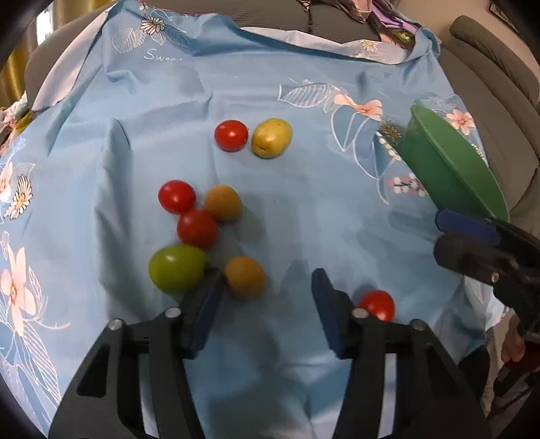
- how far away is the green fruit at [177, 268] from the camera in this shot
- approx. 10.3 cm
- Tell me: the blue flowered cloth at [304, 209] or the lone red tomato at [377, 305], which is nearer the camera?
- the lone red tomato
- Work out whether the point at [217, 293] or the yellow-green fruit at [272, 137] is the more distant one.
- the yellow-green fruit at [272, 137]
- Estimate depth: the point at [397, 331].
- approx. 6.6 cm
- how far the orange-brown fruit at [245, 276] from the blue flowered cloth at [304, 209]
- approx. 8.0 cm
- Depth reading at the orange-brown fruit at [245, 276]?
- approx. 11.6 cm
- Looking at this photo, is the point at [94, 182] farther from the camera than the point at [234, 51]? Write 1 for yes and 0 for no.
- 0
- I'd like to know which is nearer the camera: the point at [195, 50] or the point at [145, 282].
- the point at [145, 282]
